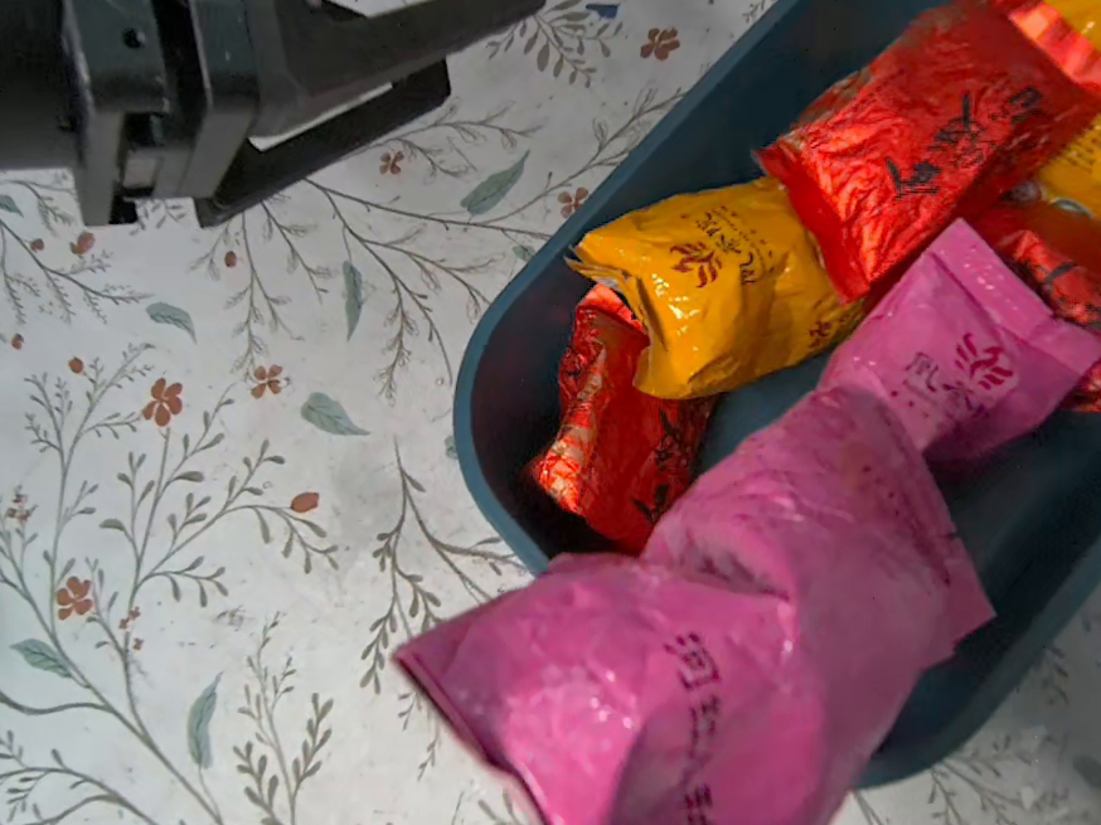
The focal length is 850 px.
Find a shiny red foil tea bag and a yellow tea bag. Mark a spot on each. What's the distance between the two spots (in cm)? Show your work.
Shiny red foil tea bag: pixel (926, 134), depth ≈ 24.6 cm
Yellow tea bag: pixel (708, 260), depth ≈ 24.4 cm
Gap in the image plane ≈ 7.2 cm
Depth gap = 24.6 - 24.4 = 0.2 cm
Total distance = √(gap in the image plane² + depth gap²) = √(7.2² + 0.2²) = 7.2 cm
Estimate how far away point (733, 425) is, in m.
0.291
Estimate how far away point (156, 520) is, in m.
0.327
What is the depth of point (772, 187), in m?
0.271
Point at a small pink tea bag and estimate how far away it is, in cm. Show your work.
Pixel: (969, 354)
Opposite edges: (888, 296), (1034, 425)
Size in pixels = √((1034 - 888)² + (425 - 296)²) = 195 px
True size ≈ 5.1 cm
Distance from the camera = focal length × true size / size in pixels = 850 × 5.1 / 195 = 22.2 cm
